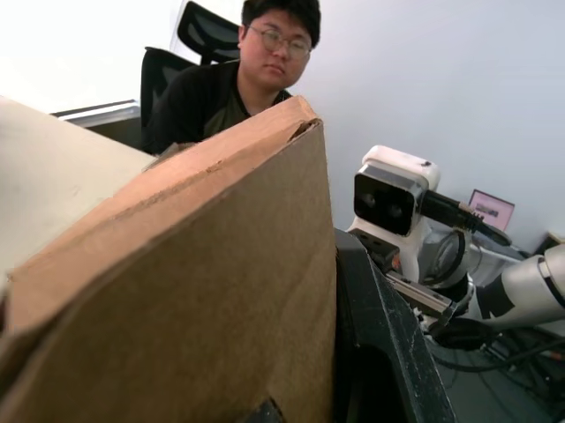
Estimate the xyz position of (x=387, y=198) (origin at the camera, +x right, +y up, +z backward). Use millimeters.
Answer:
(63, 6, -209)

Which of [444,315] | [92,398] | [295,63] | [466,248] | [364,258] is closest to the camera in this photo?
[92,398]

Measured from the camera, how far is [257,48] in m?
0.822

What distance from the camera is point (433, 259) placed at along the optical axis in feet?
0.985

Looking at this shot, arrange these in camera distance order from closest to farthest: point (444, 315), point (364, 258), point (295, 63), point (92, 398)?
point (92, 398), point (364, 258), point (444, 315), point (295, 63)

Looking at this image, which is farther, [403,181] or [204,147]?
[403,181]

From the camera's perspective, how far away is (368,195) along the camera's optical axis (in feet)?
0.715

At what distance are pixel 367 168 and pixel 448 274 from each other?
163mm

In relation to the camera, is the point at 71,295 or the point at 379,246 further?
the point at 379,246

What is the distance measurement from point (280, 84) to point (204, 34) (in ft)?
1.102

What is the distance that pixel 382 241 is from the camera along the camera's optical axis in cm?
22.4

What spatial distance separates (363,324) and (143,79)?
3.693 ft

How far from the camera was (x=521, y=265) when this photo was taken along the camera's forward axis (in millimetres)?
359

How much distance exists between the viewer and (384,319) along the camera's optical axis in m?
0.062

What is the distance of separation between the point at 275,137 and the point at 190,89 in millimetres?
895

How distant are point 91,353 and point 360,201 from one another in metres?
0.202

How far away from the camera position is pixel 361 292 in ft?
0.217

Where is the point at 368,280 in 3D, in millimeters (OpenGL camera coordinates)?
(17, -14, -68)

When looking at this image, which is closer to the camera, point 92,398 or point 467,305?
point 92,398

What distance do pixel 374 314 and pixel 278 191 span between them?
2.8 centimetres

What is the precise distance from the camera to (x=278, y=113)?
0.081m

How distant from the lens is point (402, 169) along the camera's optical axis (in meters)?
0.206

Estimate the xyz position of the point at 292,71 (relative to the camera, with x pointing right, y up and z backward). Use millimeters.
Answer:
(22, 335, -846)
